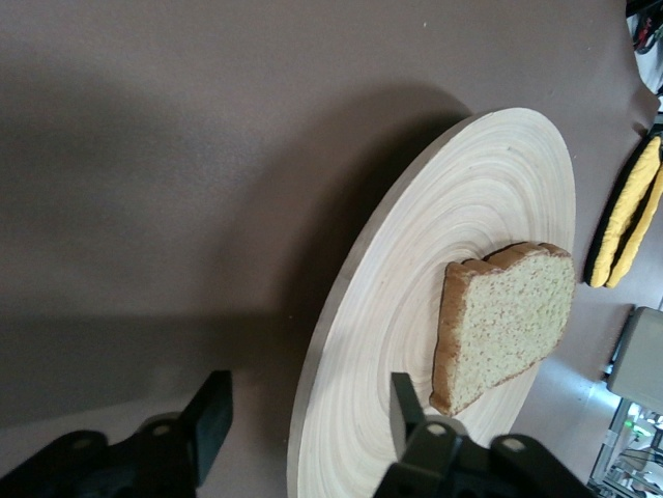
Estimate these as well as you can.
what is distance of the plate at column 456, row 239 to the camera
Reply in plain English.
It's roughly 10 in from the lens.

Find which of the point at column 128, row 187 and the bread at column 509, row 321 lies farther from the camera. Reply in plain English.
Probably the bread at column 509, row 321.

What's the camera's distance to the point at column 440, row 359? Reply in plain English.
The point at column 440, row 359 sits about 12 in away.

